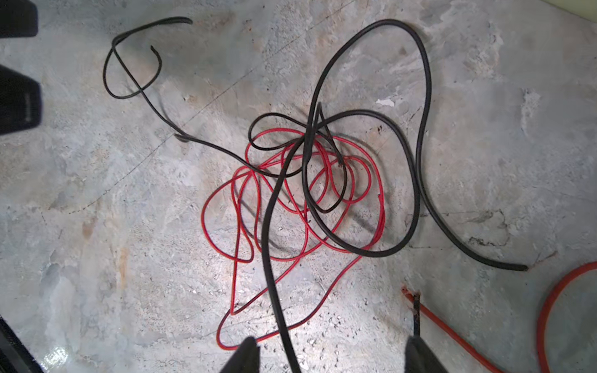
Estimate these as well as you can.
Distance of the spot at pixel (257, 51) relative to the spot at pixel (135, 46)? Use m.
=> Roughly 0.109 m.
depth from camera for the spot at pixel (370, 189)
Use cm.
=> Roughly 17.0 cm.
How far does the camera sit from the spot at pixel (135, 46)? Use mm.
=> Roughly 248 mm.
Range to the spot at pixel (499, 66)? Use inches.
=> Roughly 6.1 in.
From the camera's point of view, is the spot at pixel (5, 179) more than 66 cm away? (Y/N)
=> N.
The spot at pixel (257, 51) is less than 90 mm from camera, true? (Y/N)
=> N.
